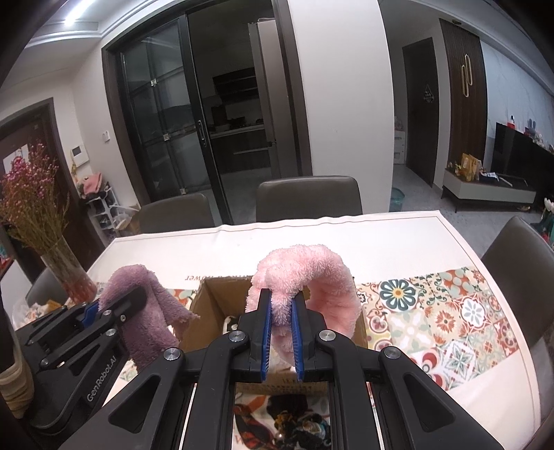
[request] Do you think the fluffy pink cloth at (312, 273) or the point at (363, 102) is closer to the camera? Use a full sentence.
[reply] The fluffy pink cloth at (312, 273) and the point at (363, 102) differ in depth, and the closer of them is the fluffy pink cloth at (312, 273).
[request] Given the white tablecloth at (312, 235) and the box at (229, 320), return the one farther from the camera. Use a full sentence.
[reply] Given the white tablecloth at (312, 235) and the box at (229, 320), the farther one from the lens is the white tablecloth.
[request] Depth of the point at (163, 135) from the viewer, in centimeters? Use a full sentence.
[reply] The camera's distance to the point at (163, 135) comes out to 142.6cm.
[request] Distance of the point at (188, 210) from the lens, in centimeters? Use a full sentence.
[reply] The depth at the point at (188, 210) is 78.8cm.
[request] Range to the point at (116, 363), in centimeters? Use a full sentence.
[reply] The camera sees the point at (116, 363) at a depth of 7.1cm.
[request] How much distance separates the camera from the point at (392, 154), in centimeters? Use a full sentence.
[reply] The point at (392, 154) is at a depth of 128.5cm.
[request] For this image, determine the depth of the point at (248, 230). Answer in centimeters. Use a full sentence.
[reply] The point at (248, 230) has a depth from the camera of 72.5cm.
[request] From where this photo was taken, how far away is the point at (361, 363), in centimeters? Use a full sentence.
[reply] The camera sees the point at (361, 363) at a depth of 6.6cm.
